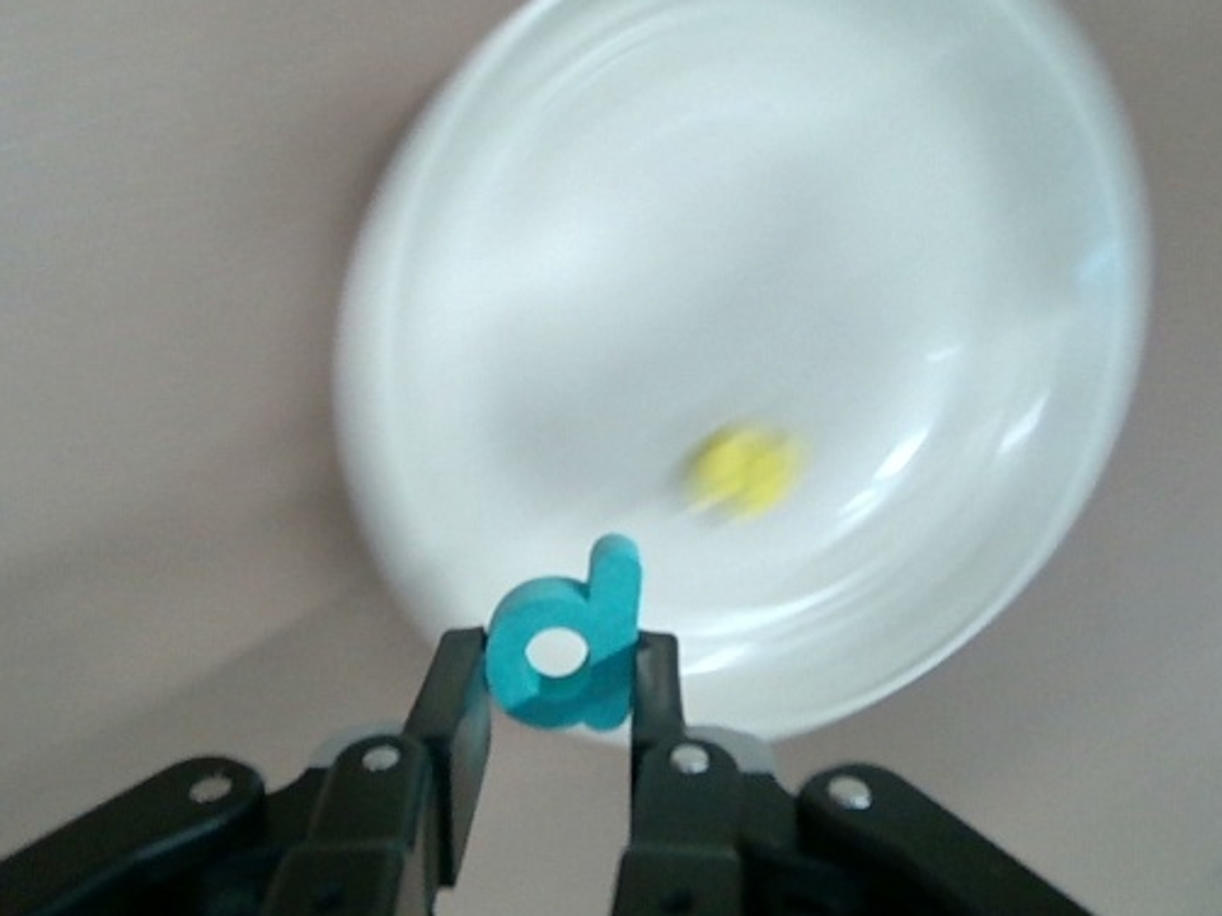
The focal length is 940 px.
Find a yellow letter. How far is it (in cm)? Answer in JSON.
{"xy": [747, 467], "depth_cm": 24.4}
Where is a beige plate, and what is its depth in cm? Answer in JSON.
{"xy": [909, 81], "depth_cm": 22.9}
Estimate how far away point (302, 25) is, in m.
0.194
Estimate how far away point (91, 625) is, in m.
0.210
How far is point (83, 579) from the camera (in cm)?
20.7
